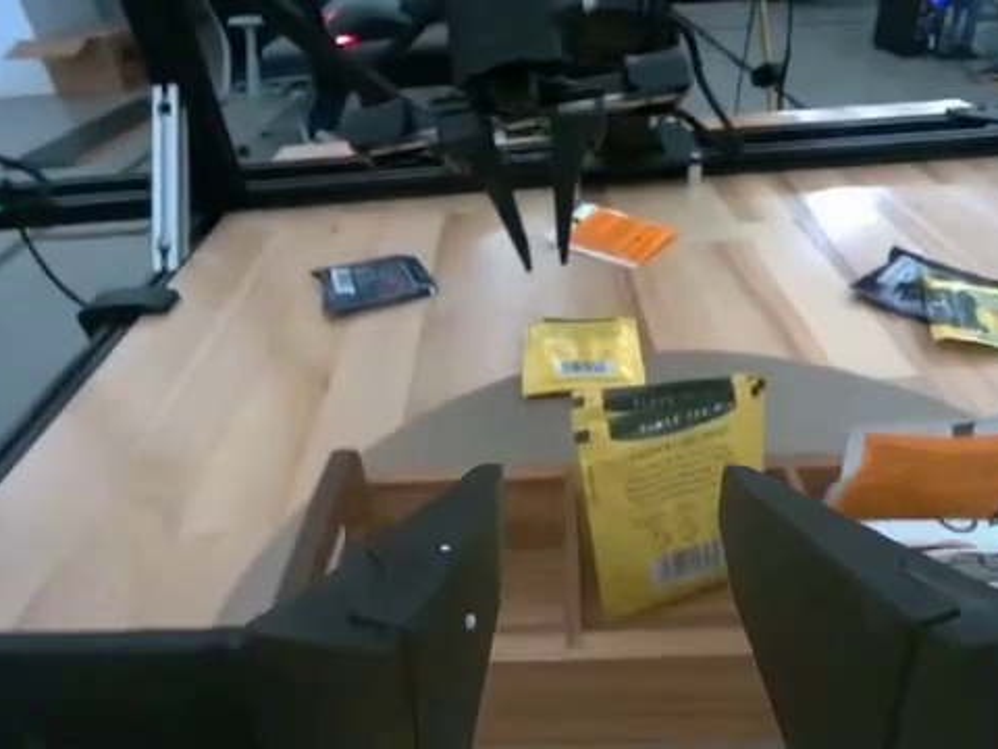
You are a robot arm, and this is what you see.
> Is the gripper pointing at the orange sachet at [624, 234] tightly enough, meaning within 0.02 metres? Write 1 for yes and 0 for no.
0
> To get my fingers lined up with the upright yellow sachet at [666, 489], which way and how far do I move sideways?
To line the gripper up with the upright yellow sachet at [666, 489], it needs to move 0.026 metres to the right.
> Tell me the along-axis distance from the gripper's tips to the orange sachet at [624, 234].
The approach depth from the fingertips to the orange sachet at [624, 234] is about 0.410 metres.
